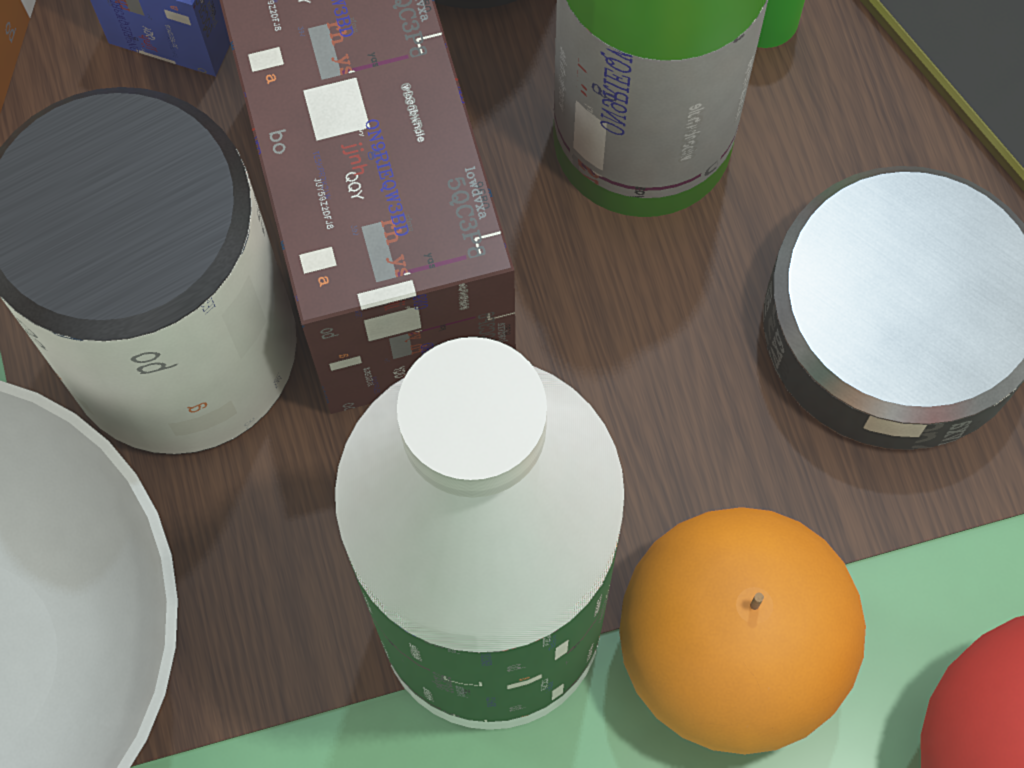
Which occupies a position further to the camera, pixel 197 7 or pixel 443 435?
pixel 197 7

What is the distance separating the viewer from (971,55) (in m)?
0.611

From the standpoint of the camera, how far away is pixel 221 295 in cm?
48.5

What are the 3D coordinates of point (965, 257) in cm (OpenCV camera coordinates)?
(13.9, -3.9, 55.8)

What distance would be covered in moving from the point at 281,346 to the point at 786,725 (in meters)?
0.189

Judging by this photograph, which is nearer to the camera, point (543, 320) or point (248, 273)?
point (248, 273)

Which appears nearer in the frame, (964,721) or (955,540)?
(964,721)

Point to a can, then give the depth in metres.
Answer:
(144, 268), 0.478 metres

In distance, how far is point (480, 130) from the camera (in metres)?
0.612

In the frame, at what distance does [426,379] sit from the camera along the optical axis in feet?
1.203

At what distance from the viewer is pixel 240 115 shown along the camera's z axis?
2.018 ft

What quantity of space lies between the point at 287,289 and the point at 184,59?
3.52 inches

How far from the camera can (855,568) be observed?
1.849 ft

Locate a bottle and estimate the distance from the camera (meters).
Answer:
[483, 531], 0.388 meters

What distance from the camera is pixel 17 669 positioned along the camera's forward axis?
0.550 metres

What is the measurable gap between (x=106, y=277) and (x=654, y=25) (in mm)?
159

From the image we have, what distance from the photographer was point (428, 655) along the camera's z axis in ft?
1.477

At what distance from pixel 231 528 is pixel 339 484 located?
6.10 inches

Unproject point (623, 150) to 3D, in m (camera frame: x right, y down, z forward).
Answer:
(0.034, -0.071, 0.559)
